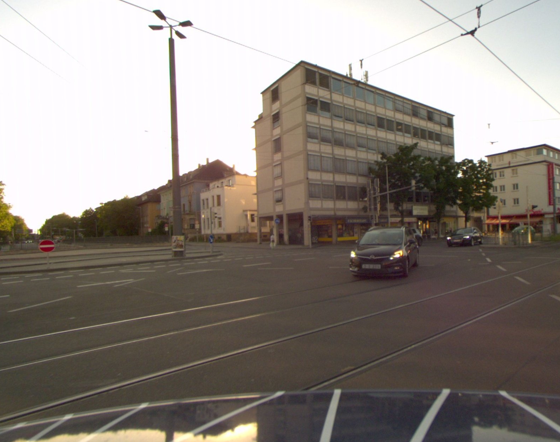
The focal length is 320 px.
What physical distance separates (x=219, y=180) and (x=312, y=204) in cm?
3193

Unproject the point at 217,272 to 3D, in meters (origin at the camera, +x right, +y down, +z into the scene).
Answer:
(-2.38, 2.13, 13.83)

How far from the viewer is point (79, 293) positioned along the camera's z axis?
10.8 metres

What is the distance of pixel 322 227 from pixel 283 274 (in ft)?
94.9

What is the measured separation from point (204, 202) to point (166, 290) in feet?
181

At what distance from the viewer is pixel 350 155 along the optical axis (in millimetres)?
37181

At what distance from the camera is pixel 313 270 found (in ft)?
42.6

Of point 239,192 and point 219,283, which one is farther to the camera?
point 239,192

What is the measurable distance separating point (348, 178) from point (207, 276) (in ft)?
89.0

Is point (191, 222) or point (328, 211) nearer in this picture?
point (328, 211)

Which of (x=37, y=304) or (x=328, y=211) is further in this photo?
(x=328, y=211)

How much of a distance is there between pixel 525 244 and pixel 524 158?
44.5 m

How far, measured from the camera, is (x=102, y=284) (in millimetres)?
12411

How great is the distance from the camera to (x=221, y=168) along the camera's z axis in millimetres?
77508

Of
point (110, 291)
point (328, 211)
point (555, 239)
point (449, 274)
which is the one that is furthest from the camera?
point (328, 211)

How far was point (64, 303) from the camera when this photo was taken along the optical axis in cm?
935

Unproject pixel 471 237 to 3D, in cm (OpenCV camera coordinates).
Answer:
(1417, 117, 2148)

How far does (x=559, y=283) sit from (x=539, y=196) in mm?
58747

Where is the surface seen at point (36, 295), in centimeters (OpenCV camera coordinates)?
(-702, 222, 1098)

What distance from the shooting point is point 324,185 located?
115 ft

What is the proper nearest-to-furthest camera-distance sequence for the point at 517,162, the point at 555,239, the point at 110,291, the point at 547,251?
1. the point at 110,291
2. the point at 547,251
3. the point at 555,239
4. the point at 517,162

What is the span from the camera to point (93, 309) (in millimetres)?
8467

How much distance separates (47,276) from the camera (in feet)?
52.4
